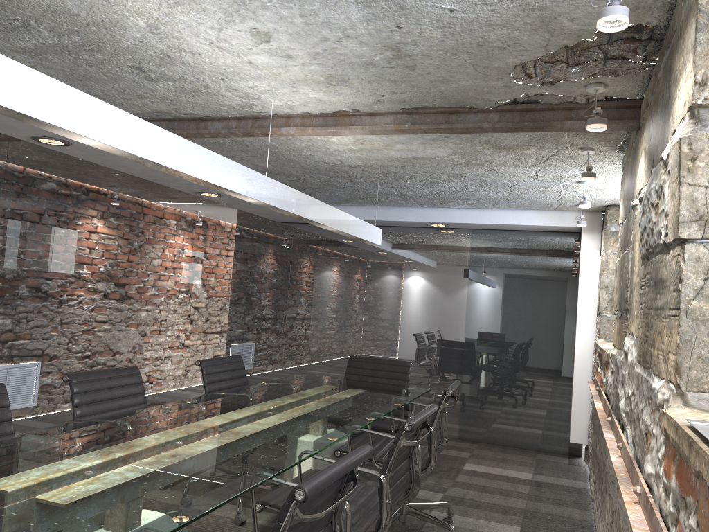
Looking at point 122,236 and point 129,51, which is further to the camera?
point 122,236

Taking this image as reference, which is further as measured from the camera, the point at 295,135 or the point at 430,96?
the point at 295,135

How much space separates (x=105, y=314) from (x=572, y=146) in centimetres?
374

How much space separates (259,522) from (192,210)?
136 inches

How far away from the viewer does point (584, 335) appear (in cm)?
516

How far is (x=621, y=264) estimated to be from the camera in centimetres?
290

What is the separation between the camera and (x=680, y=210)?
1.38 m

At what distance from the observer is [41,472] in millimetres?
1710

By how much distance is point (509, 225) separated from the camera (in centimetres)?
550

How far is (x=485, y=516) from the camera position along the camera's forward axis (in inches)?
147

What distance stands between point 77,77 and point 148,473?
6.12 ft

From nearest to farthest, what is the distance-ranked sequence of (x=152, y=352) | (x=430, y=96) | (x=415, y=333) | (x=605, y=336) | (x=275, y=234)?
1. (x=430, y=96)
2. (x=605, y=336)
3. (x=152, y=352)
4. (x=415, y=333)
5. (x=275, y=234)

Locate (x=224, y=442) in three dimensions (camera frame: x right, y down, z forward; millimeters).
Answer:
(-462, 630, 2187)

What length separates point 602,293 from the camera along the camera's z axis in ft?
15.9

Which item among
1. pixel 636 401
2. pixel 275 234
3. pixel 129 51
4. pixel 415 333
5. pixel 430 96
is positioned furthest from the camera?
pixel 275 234

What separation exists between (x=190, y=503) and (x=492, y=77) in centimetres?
184

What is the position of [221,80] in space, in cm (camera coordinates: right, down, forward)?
(-58, -80, 266)

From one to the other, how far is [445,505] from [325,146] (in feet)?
7.18

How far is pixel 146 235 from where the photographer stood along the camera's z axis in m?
5.38

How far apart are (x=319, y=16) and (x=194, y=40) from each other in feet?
1.76

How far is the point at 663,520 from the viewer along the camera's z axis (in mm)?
1324

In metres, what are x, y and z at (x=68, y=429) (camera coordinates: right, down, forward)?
(-1.03, 0.59, 2.22)

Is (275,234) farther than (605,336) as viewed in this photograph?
Yes
